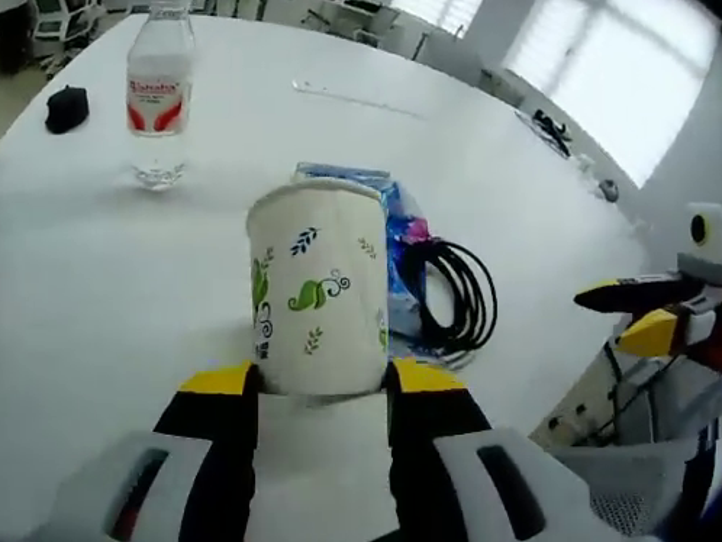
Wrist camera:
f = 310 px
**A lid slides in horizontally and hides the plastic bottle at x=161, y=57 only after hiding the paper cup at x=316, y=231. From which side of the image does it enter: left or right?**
right

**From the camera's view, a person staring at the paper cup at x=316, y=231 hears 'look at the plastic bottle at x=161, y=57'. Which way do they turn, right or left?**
left

